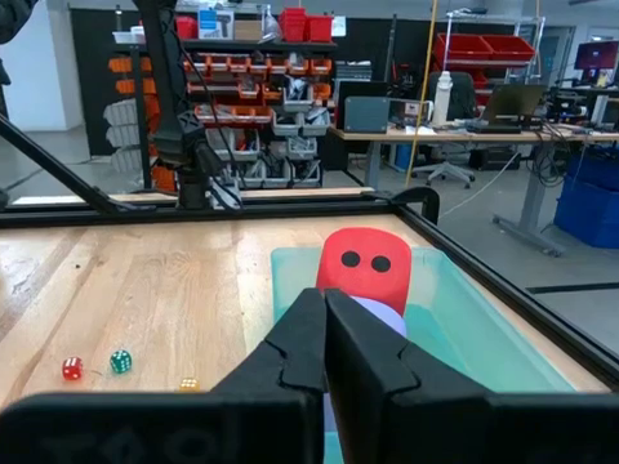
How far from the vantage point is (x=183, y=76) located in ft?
2.074

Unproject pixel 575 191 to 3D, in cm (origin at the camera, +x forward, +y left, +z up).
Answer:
(303.3, -182.9, 28.0)

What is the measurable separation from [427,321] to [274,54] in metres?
2.062

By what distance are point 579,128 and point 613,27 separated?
2808 mm

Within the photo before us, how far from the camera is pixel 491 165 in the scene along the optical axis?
4318mm

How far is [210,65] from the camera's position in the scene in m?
2.190

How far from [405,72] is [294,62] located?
244.2cm

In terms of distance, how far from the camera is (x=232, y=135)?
2342 mm

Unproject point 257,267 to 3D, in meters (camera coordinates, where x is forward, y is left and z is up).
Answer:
(0.568, 0.072, -0.048)

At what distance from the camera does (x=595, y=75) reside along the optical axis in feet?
15.132

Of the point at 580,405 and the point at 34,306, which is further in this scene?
the point at 34,306

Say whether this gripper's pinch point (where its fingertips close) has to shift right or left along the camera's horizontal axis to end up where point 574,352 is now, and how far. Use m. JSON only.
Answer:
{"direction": "right", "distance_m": 0.245}

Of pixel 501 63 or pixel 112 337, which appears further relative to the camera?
pixel 501 63

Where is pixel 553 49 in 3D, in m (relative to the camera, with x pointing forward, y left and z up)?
(4.717, -2.614, 1.963)

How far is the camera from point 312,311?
0.090m

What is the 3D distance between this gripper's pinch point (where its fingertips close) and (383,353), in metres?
0.040

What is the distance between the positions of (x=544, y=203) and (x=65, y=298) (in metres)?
3.617

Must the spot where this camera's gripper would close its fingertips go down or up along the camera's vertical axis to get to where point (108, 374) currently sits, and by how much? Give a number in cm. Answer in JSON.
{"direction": "down", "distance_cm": 10.6}

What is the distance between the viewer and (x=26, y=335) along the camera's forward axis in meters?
0.398

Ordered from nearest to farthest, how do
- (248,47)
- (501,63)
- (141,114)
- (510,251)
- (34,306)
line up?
(34,306)
(248,47)
(141,114)
(510,251)
(501,63)

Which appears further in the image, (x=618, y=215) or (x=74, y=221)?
(x=618, y=215)

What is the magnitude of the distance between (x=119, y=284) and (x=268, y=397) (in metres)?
0.527

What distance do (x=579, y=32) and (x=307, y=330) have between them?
5.808 m

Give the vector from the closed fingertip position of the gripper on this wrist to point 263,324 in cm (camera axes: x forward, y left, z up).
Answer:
(33.3, 5.2, -7.8)

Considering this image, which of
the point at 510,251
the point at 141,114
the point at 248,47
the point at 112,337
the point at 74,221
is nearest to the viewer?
the point at 112,337

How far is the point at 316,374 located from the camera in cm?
6.5

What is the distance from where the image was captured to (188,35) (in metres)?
2.169
